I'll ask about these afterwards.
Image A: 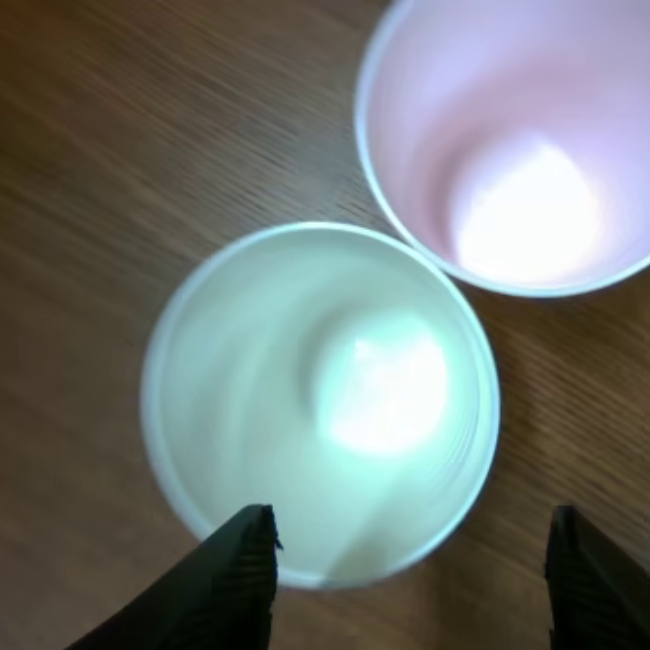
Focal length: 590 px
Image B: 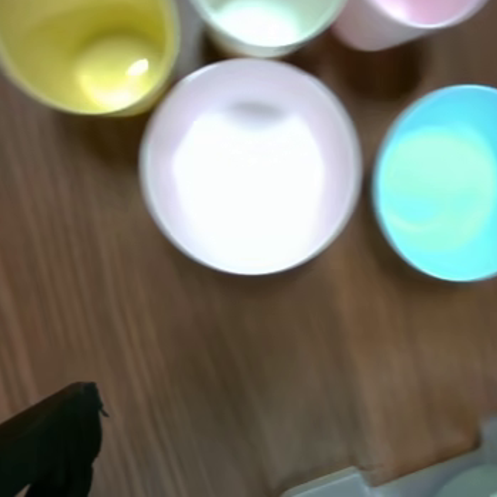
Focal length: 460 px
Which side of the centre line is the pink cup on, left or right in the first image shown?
right
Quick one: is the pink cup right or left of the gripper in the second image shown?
right
